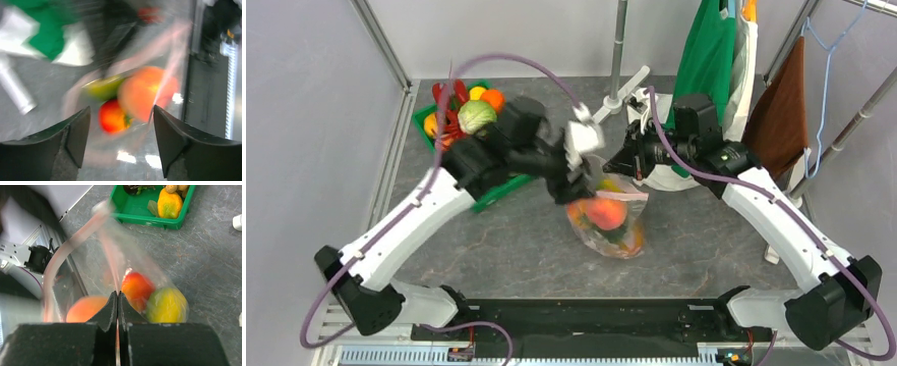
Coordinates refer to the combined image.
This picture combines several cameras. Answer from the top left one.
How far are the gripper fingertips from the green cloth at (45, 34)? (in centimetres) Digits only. 40.3
